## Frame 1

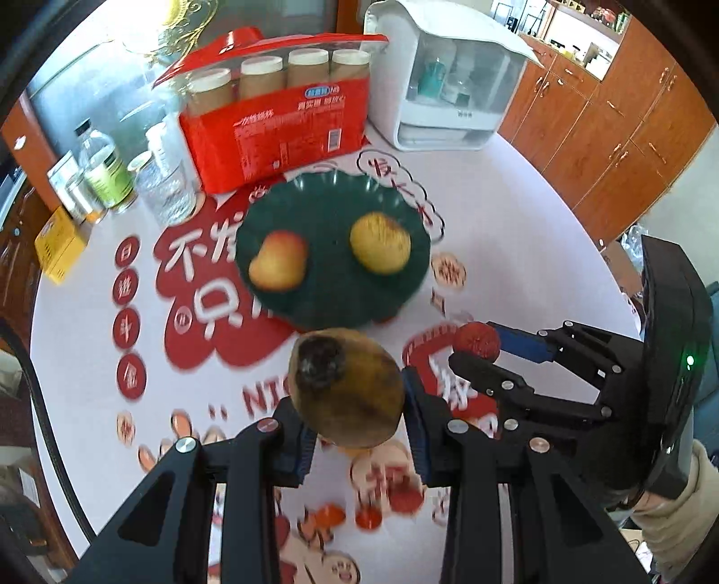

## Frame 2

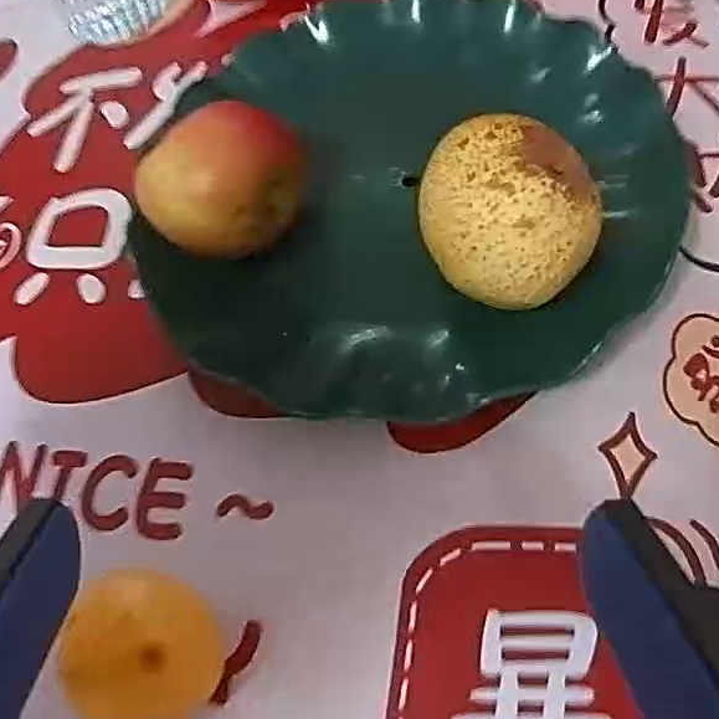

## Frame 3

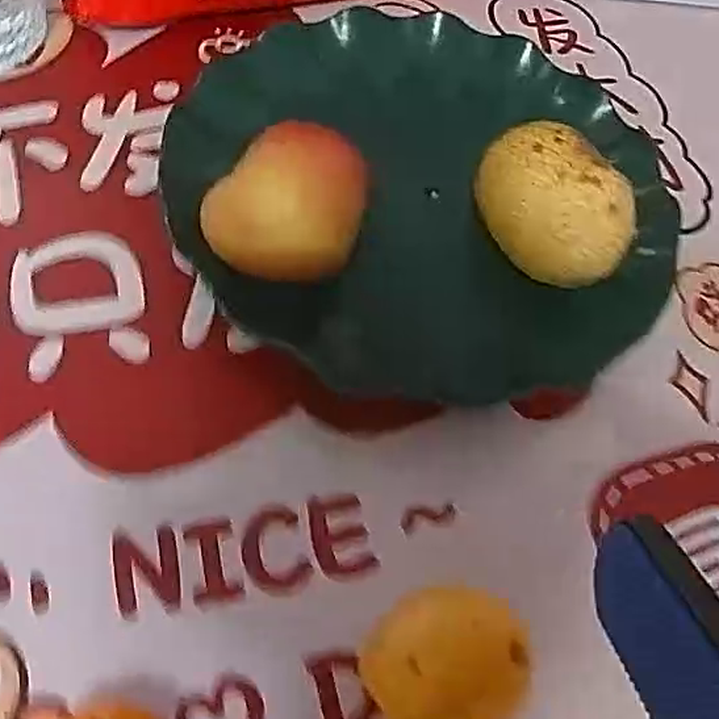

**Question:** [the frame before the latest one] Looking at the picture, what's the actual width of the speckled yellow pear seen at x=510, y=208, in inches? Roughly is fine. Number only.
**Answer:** 3

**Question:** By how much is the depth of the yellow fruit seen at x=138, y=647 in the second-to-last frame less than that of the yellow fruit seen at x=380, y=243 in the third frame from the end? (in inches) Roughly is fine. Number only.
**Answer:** 4

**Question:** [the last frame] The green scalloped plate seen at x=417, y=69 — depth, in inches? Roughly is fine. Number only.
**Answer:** 16

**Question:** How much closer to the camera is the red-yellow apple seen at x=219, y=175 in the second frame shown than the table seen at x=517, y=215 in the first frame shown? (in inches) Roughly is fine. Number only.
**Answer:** 5

